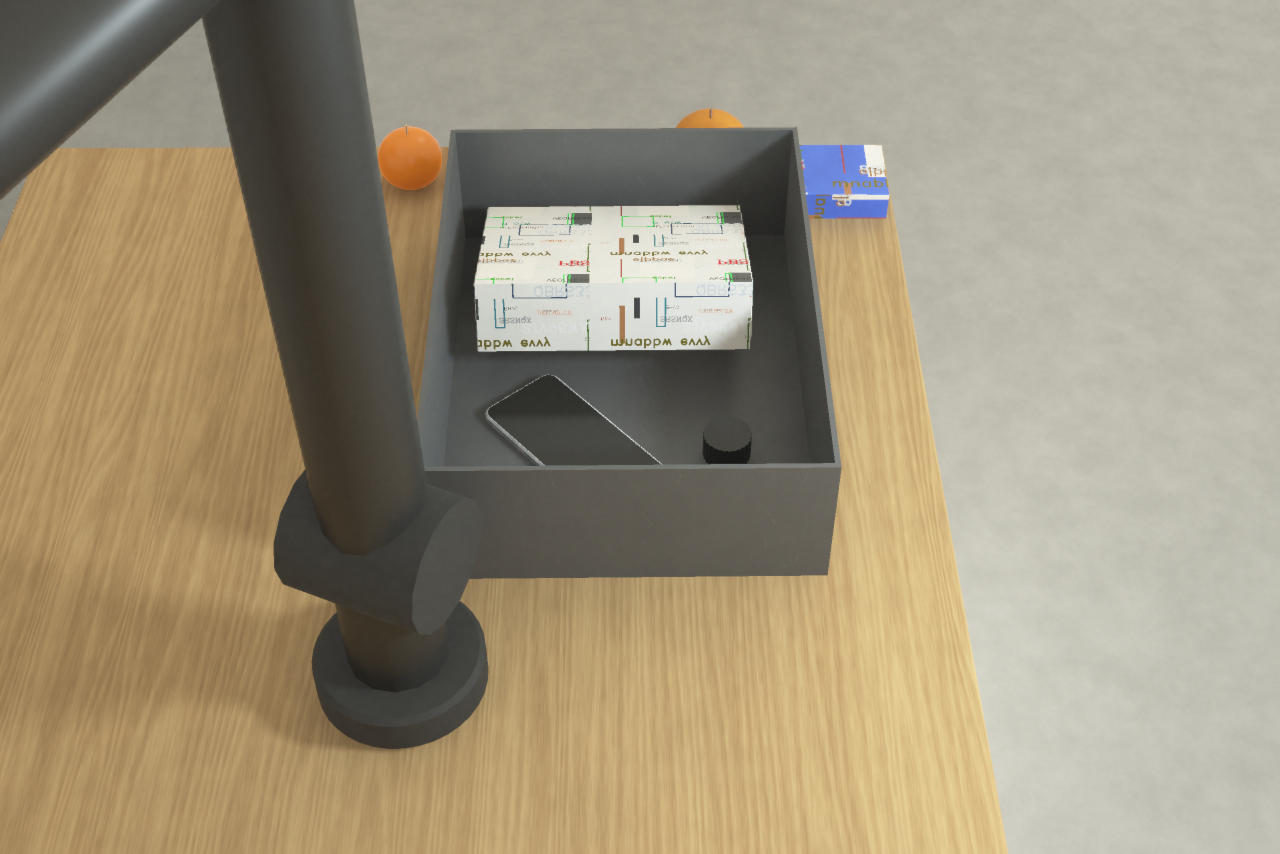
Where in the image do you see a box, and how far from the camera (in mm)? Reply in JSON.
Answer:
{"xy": [845, 181], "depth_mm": 1517}

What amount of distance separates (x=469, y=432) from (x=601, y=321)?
0.14 meters

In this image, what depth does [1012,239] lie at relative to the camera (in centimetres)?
279.6

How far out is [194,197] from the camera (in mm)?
1548

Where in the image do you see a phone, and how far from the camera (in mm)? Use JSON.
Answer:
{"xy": [562, 428], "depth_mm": 1323}

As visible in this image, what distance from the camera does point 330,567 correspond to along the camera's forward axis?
1021 millimetres

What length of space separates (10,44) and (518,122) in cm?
245.0

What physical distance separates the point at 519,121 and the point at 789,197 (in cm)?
166.0

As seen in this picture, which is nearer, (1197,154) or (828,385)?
(828,385)

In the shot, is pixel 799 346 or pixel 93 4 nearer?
pixel 93 4

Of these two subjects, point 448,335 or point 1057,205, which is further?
point 1057,205

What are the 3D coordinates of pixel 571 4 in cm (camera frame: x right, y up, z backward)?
(-13.8, 85.2, -330.9)

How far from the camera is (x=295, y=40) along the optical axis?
0.74 meters

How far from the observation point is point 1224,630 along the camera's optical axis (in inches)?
87.53

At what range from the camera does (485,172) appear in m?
1.45

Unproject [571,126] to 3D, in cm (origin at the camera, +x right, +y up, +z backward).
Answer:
(-12.6, 55.3, -302.2)

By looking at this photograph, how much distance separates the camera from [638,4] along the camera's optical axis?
3309mm

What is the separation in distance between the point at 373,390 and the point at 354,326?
0.05m

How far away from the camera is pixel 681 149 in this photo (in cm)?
143.4
